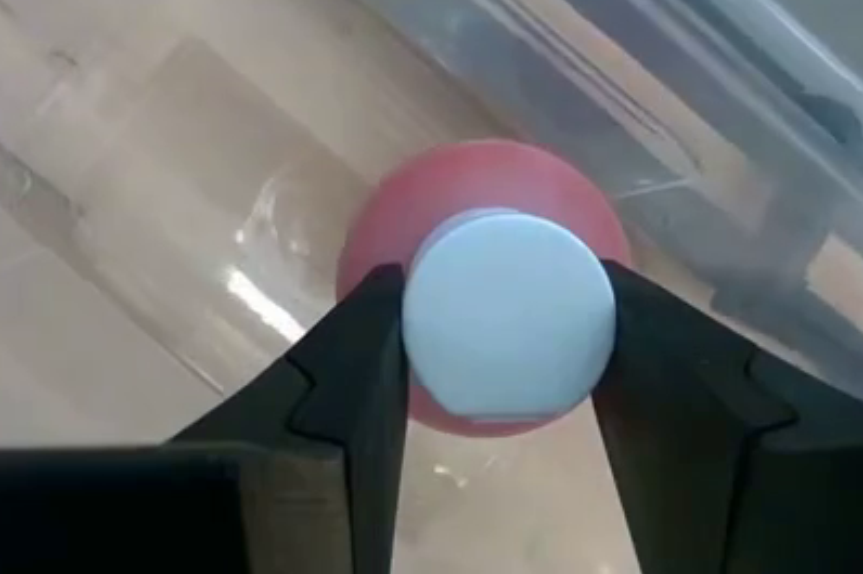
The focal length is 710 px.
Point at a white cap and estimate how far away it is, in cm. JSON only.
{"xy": [508, 308], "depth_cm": 8.6}
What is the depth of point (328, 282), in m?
0.253
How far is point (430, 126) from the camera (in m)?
0.253
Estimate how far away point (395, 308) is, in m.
0.089
